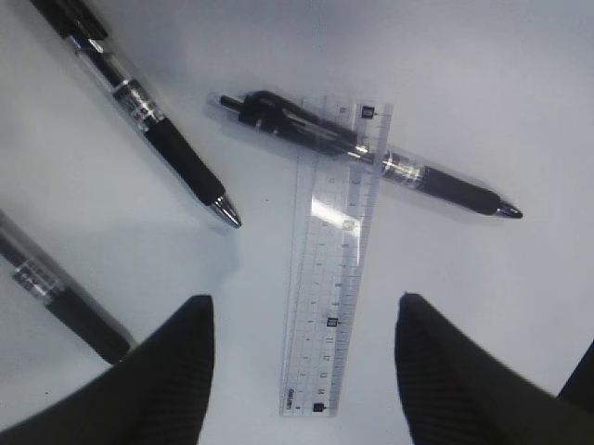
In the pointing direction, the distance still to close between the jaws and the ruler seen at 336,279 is 9 cm.
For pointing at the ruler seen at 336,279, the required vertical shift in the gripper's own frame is down.
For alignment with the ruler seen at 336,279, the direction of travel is right.
